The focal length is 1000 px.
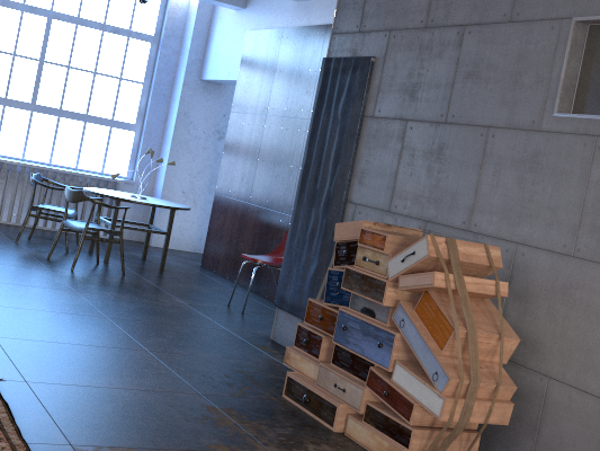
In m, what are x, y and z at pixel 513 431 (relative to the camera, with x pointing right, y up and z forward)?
(1.25, -1.20, 5.87)

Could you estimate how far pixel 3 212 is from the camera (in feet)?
44.6

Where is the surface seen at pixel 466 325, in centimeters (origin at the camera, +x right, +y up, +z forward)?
(91, -54, 542)

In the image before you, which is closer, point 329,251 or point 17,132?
point 329,251

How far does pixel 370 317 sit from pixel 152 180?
9.05 metres

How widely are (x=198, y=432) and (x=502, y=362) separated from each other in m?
1.71

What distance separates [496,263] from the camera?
5744mm

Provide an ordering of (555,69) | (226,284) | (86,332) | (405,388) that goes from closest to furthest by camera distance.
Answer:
(405,388), (555,69), (86,332), (226,284)

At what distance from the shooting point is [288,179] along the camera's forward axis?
1128 centimetres

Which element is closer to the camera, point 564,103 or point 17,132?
point 564,103

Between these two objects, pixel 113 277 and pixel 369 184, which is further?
pixel 113 277

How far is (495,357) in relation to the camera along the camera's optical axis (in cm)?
562

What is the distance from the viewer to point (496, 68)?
650 centimetres

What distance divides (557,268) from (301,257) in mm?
3102

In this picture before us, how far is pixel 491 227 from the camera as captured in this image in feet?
20.7

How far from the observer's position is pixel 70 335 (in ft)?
24.1

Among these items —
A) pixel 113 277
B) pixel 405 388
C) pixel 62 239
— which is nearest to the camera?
pixel 405 388

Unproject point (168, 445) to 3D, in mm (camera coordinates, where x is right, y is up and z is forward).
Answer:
(-673, -1125, 5172)

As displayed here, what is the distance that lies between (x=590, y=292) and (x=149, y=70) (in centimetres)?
1019

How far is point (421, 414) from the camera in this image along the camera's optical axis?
5532 millimetres

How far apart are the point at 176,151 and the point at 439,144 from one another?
7951 millimetres

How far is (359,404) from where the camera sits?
19.6 feet

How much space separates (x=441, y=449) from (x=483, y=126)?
2.19 m
